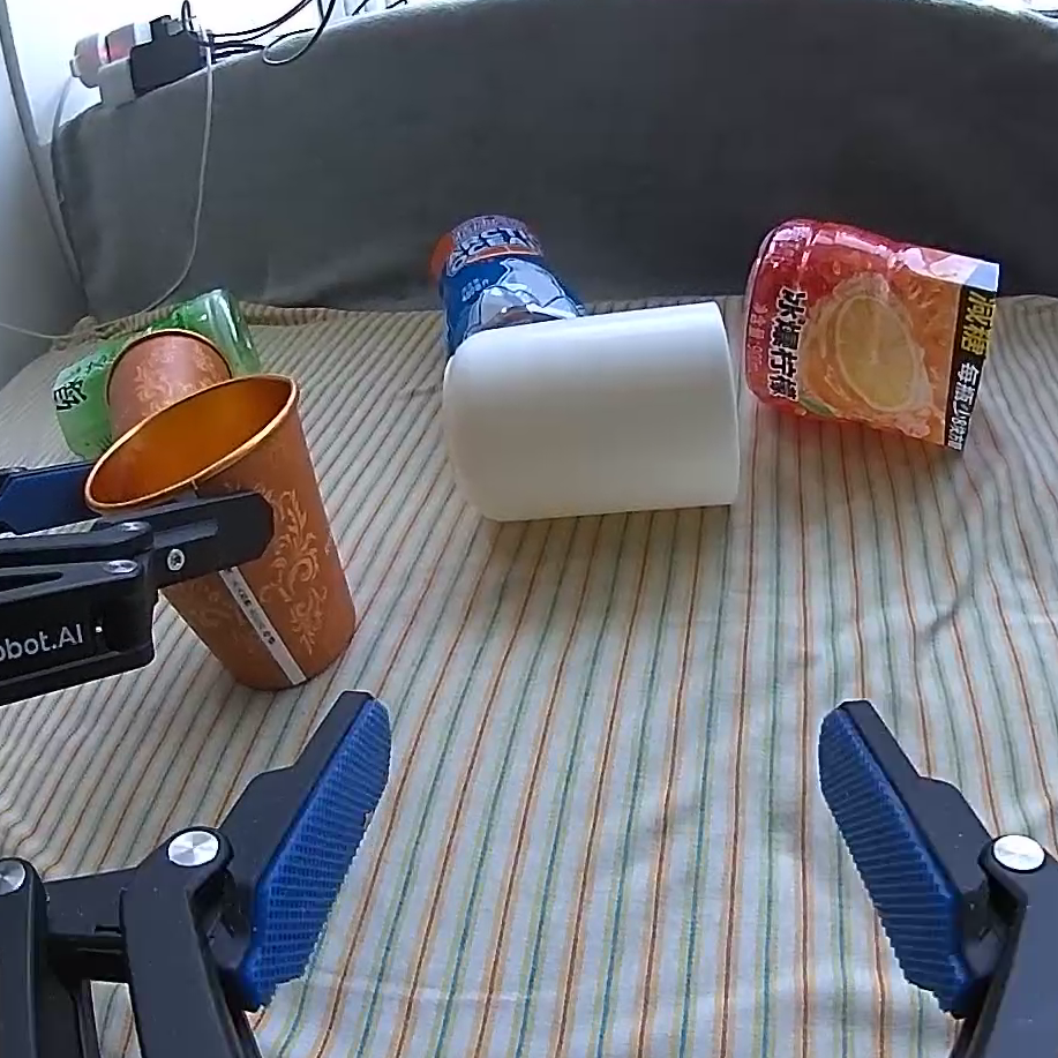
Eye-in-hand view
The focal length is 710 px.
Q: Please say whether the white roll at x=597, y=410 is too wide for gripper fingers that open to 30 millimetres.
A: Yes
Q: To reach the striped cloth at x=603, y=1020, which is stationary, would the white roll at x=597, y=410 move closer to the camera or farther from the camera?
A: Closer
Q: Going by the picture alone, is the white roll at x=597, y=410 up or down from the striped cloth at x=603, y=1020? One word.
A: Up
